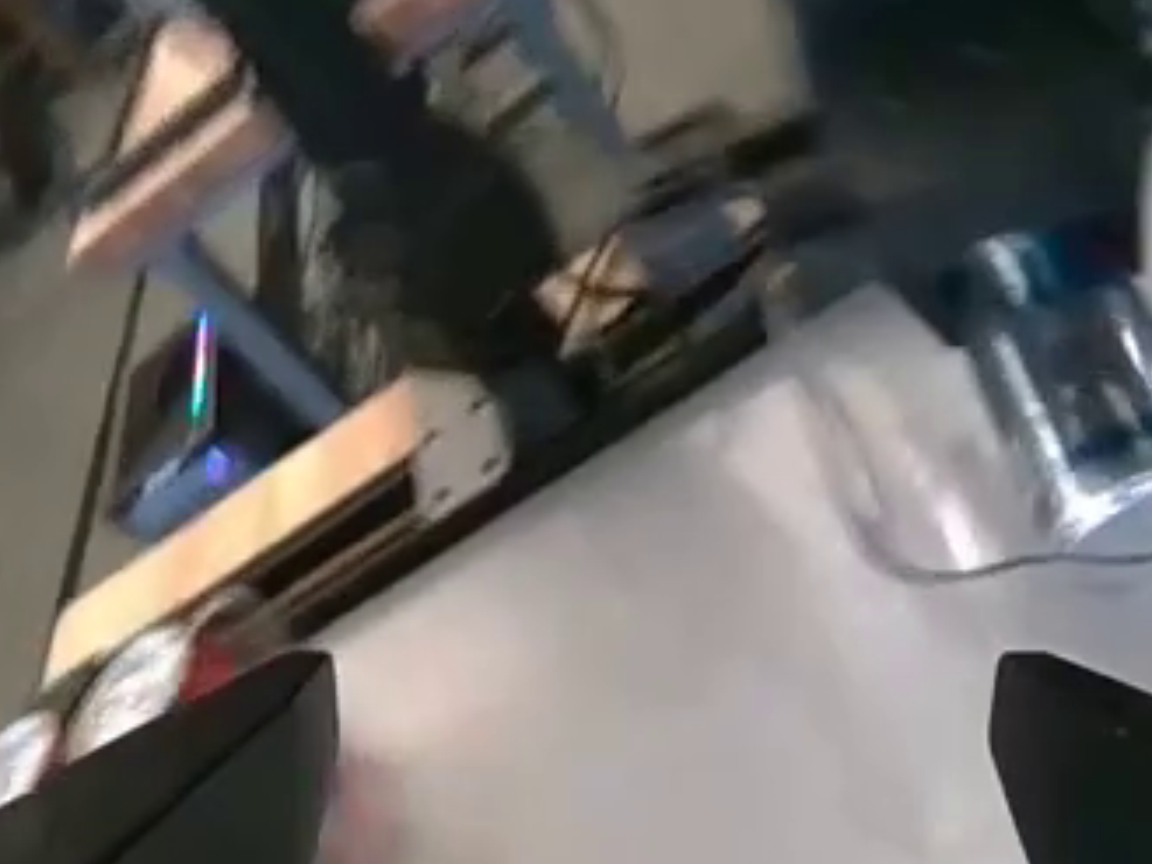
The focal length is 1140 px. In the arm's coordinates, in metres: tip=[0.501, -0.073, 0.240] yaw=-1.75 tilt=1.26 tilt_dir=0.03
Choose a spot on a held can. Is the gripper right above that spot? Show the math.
Held can: at (1097, 411)
Spot straight below the gripper: below the image
Offset right in the image: about 0.056 m
Offset up in the image: about 0.176 m
Image right, in the arm's axes = (cos(yaw), sin(yaw)) = (cos(-1.75), sin(-1.75)) = (-0.178, -0.984)
Image up, in the arm's axes = (-sin(yaw), cos(yaw)) = (0.984, -0.178)
Move = offset right * image right + offset up * image up = 0.056 * (-0.178, -0.984) + 0.176 * (0.984, -0.178) = (0.163, -0.086) m
New position = tip + move = (0.501, -0.073) + (0.163, -0.086) = (0.664, -0.159) m
Length of the move = sqrt(0.163^2 + (-0.086)^2) = 0.184 m
Lined up (within 0.02 m)? 0.184 >= 0.02, so no
